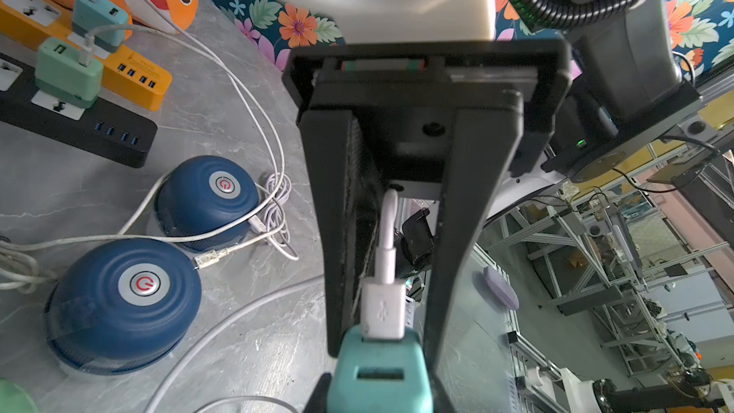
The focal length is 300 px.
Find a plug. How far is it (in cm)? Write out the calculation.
Location: (71, 81)
Opposite edges: (55, 97), (79, 49)
Size in pixels = sqrt((79 - 55)^2 + (97 - 49)^2) = 54 px
Real size: about 5.0 cm
Depth = focal length * real size / size in pixels = 300 * 5.0 / 54 = 27.8 cm
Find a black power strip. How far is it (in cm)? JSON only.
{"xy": [107, 131], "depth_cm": 32.3}
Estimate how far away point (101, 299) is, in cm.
19.1
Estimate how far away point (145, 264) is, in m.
0.218
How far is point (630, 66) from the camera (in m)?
0.235
